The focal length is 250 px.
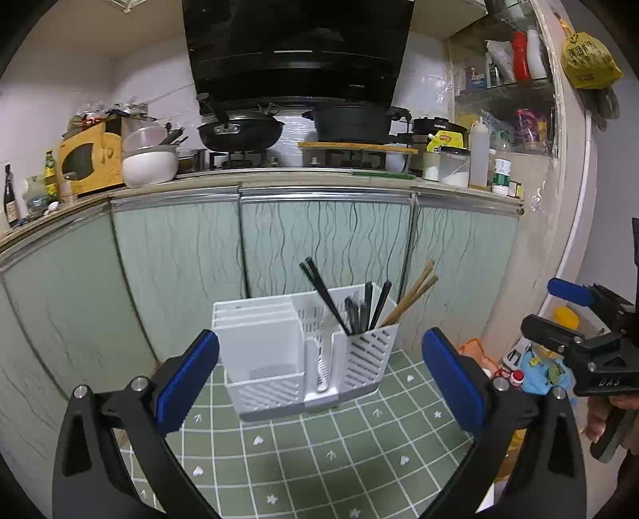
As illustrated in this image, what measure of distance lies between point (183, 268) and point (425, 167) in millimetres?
827

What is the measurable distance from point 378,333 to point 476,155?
2.297 feet

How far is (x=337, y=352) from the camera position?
0.989 ft

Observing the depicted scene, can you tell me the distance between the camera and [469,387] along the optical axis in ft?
0.21

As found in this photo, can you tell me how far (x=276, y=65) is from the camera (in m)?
0.76

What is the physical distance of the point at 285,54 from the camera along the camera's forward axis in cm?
71.1

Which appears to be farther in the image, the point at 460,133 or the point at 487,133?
the point at 460,133

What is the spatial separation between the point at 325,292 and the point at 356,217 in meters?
0.37

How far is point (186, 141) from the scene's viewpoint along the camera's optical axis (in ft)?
3.23

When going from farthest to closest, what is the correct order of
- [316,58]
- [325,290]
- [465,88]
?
1. [465,88]
2. [316,58]
3. [325,290]

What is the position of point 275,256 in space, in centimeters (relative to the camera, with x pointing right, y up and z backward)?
(-11.6, 2.1, -64.9)

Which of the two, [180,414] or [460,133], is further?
[460,133]

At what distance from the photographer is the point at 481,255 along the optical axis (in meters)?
0.67

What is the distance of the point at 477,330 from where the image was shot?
80.6 centimetres

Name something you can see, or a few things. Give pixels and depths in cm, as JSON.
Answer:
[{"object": "green gridded tablecloth", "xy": [344, 451], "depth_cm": 28.0}, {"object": "white utensil caddy", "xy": [280, 367], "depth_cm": 30.3}]

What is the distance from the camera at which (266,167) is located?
0.64 meters

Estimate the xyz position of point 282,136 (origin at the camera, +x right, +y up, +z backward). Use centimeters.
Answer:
(-17.0, 60.1, -103.3)

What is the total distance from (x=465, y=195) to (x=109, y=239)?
1082 mm
